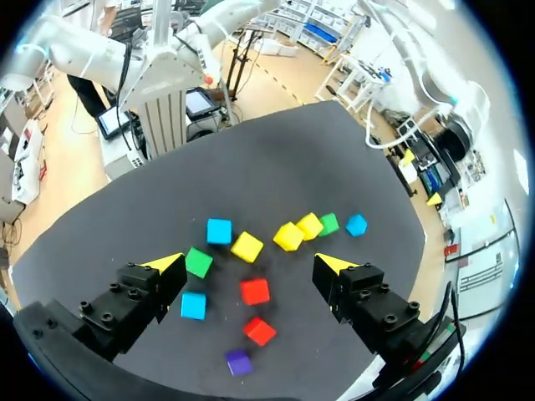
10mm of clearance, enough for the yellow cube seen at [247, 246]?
No
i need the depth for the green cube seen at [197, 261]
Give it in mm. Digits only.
200
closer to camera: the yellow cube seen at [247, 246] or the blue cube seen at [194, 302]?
blue cube
